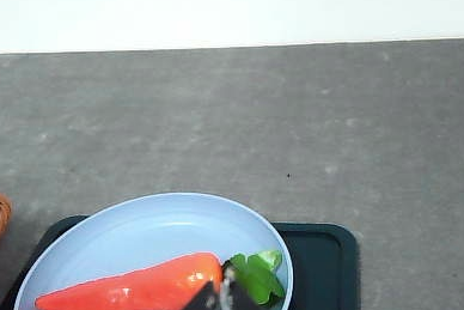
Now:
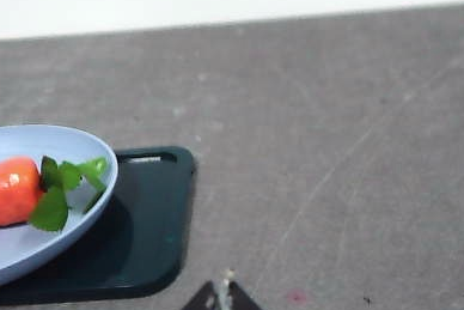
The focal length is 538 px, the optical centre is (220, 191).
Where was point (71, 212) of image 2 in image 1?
hidden
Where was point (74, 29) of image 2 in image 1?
[211, 43]
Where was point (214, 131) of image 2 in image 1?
[372, 202]
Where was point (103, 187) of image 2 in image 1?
[281, 288]
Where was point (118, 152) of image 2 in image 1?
[281, 229]
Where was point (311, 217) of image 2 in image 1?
out of view
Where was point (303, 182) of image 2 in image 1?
out of view
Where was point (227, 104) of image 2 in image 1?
[382, 165]
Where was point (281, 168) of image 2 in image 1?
[449, 264]
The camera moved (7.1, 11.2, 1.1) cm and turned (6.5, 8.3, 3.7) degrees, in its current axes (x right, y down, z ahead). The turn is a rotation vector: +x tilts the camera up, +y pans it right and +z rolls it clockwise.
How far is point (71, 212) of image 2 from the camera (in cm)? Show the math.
In image 1: hidden, so can't triangulate
Depth ~ 35.3 cm
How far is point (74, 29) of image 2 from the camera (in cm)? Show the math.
In image 1: (211, 43)
Lens distortion: small
Corrected for the turn = (211, 43) rotated by (-6.5, -8.3, -3.7) degrees = (126, 109)
Parallax in y = 109 - 29 = 80 px
Pixels from centre = 109 - 191 = -82 px
Depth = (focal length * move down - pixels from centre * move ahead) / parallax = (538 * 11.2 - (-82) * 1.1) / 80 = (6025.6 - (-90.2)) / 80 = 6115.8 / 80 = 76.4 cm
